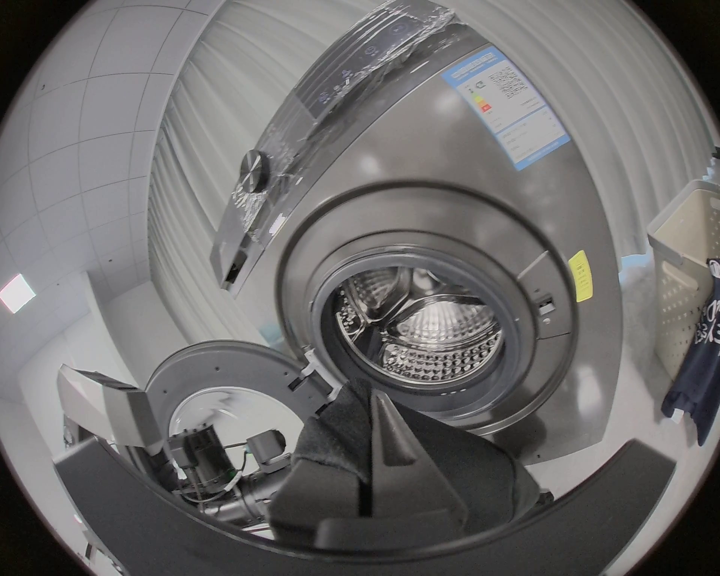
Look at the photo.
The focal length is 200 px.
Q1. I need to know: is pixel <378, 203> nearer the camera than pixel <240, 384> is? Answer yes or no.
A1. Yes.

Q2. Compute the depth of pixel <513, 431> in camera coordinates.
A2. Approximately 235 mm.

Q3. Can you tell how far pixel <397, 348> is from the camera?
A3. Approximately 588 mm.

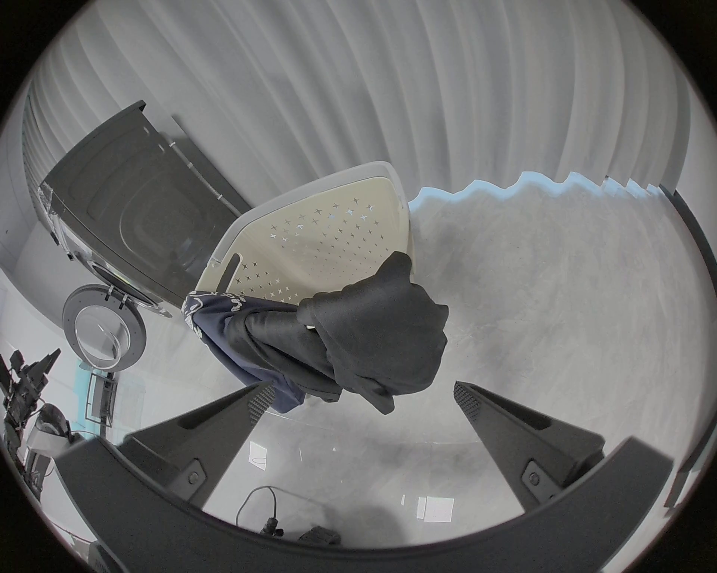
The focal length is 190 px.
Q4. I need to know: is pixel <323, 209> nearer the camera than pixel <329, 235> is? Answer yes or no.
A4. Yes.

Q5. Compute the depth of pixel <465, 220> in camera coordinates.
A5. Approximately 588 mm.

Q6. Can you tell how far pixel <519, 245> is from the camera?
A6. Approximately 465 mm.

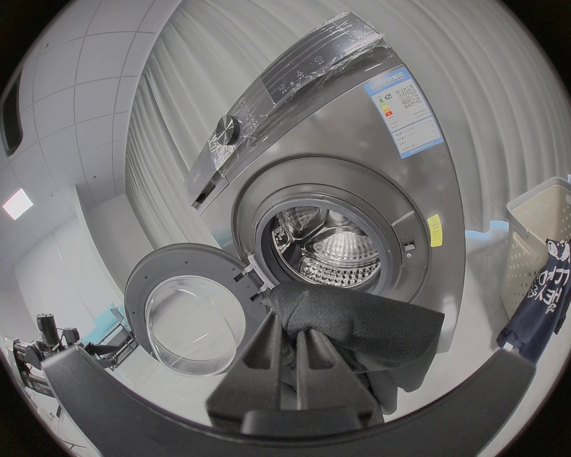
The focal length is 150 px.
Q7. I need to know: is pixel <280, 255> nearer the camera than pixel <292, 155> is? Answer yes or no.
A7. No.

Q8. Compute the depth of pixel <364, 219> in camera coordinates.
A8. Approximately 233 mm.

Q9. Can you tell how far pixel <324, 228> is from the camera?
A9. Approximately 612 mm.

